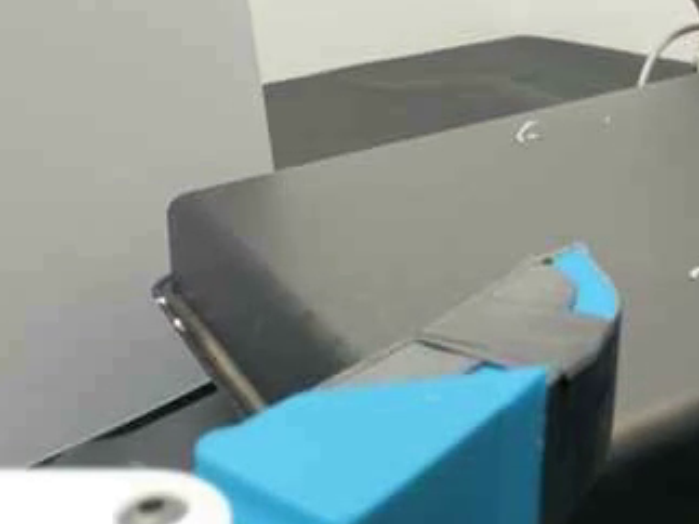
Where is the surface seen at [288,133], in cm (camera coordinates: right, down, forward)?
(-6.6, -14.1, 105.5)

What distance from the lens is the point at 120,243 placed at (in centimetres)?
48.0

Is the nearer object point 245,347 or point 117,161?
point 245,347

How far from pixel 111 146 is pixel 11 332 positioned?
0.095 m

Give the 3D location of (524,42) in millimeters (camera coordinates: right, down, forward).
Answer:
(259, -325, 1392)

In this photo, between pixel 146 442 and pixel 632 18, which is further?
pixel 632 18

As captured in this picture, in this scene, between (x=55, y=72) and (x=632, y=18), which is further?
(x=632, y=18)

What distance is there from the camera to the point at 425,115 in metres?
1.056

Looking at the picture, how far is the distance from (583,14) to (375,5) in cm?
29.9

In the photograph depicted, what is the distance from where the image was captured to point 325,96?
1.201m

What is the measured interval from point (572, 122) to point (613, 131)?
0.026 m

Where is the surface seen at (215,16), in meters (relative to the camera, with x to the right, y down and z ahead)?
(-0.065, -0.120, 0.471)

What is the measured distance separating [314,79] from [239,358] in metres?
0.964

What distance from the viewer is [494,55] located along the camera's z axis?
4.365 ft

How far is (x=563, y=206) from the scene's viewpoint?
389 millimetres

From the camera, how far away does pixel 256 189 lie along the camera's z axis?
0.449 meters

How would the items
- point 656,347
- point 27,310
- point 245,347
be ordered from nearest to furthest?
point 656,347 < point 245,347 < point 27,310

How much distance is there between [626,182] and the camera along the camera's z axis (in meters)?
0.403

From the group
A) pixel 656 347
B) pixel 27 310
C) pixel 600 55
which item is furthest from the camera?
pixel 600 55

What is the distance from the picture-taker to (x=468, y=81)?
1189 mm

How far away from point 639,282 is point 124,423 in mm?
293

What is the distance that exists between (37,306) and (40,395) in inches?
1.75

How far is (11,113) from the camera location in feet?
1.425
